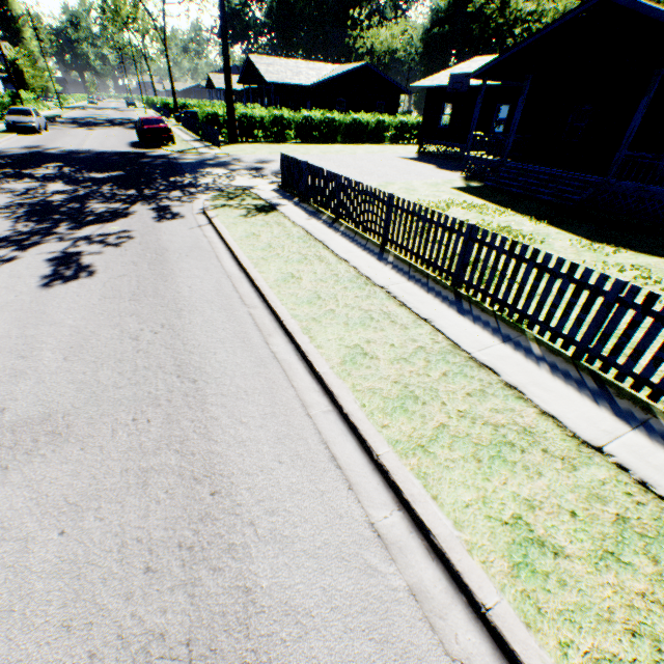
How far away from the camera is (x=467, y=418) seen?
146 inches

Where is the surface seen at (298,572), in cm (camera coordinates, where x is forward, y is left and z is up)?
(251, 25, -181)

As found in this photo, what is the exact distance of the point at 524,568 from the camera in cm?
251

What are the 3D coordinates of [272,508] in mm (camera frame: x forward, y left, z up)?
(2889, 519, -1539)

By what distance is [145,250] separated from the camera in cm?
751

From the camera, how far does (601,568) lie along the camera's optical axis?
253 centimetres

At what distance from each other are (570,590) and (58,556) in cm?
379

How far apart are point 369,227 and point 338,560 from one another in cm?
771

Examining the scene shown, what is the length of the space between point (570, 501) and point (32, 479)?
15.8 ft

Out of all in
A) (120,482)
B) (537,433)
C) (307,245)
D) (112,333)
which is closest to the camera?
(120,482)

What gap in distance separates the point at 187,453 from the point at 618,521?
3.93 m

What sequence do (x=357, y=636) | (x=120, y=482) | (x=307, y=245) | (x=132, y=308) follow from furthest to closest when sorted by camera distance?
(x=307, y=245) > (x=132, y=308) > (x=120, y=482) > (x=357, y=636)

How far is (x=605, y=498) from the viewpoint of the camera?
300 cm

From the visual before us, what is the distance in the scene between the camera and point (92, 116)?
150 feet

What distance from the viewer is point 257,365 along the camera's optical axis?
4.45m

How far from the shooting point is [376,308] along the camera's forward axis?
18.5 feet

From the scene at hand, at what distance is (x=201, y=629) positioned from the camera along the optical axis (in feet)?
7.24

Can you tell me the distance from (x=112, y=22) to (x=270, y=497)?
106 meters

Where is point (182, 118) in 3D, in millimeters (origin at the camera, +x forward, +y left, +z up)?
(35188, 15889, 22597)

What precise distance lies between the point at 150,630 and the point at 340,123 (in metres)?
36.0

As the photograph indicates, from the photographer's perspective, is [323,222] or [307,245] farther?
[323,222]

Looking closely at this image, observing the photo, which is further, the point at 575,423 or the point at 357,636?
the point at 575,423

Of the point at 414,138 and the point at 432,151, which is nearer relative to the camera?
the point at 432,151
